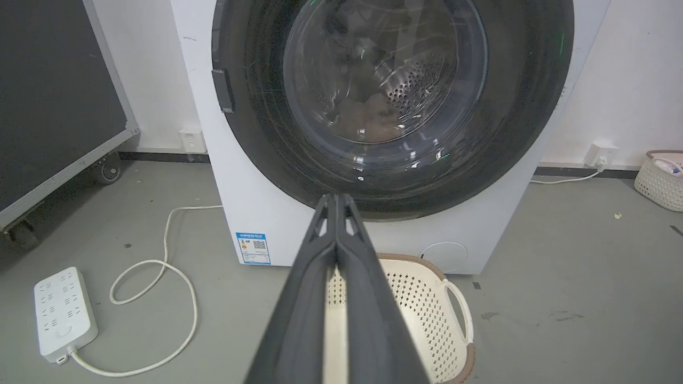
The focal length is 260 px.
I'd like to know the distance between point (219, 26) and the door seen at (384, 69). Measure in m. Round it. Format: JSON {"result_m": 0.25}
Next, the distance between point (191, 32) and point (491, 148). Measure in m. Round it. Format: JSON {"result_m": 0.48}
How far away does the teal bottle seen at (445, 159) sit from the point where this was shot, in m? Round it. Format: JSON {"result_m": null}
